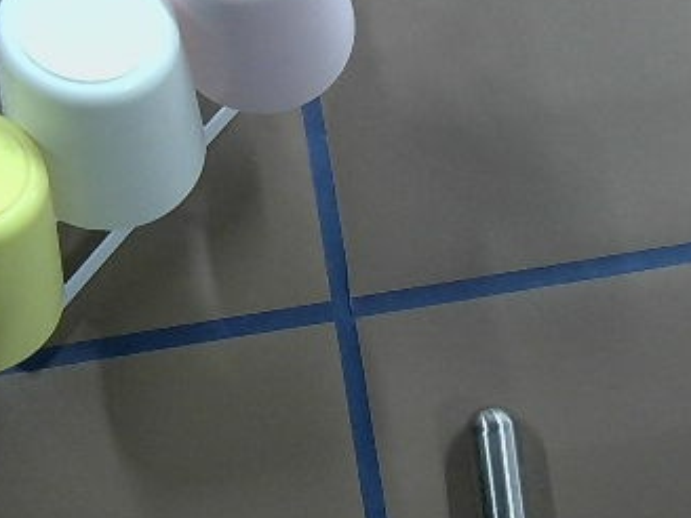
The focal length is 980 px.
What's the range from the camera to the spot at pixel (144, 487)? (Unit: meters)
0.454 m
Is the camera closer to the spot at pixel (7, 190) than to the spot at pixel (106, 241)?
yes
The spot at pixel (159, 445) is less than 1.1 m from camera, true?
yes
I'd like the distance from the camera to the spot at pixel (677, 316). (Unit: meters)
0.448 m
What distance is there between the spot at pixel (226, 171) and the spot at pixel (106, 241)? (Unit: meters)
0.064 m
